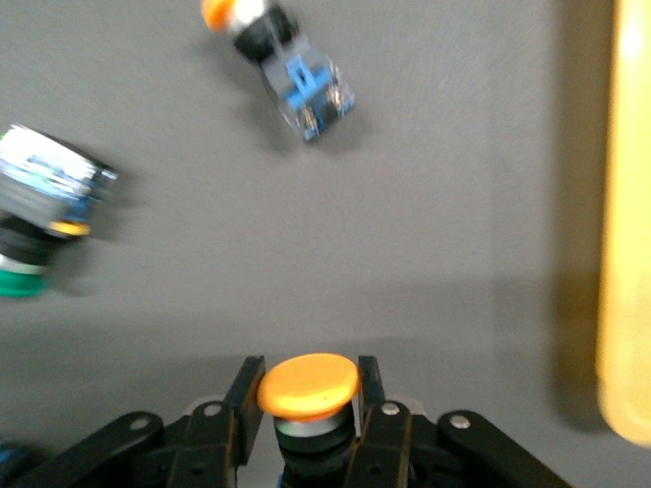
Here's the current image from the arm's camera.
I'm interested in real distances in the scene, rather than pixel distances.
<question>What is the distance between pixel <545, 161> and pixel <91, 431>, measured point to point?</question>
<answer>About 0.311 m.</answer>
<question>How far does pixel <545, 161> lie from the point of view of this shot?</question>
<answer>About 0.234 m.</answer>
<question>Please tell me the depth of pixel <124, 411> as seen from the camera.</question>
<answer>About 0.226 m.</answer>
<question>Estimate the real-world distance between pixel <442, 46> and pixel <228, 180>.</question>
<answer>About 0.142 m.</answer>
